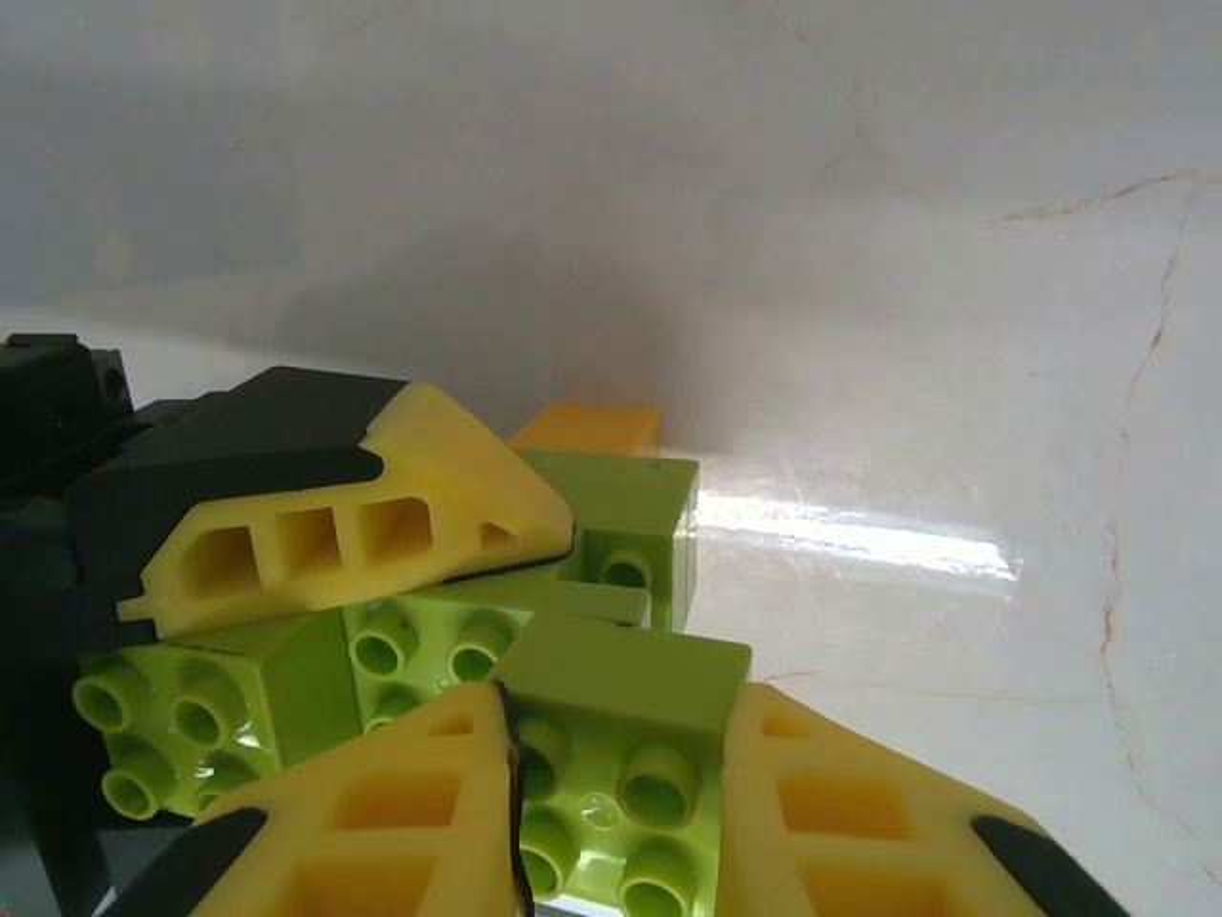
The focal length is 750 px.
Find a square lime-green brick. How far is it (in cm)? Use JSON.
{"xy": [201, 715], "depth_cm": 10.8}
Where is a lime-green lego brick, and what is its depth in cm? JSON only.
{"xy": [634, 505], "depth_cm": 13.2}
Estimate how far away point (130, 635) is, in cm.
10.3
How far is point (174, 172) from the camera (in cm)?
21.4
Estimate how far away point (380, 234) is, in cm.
20.6
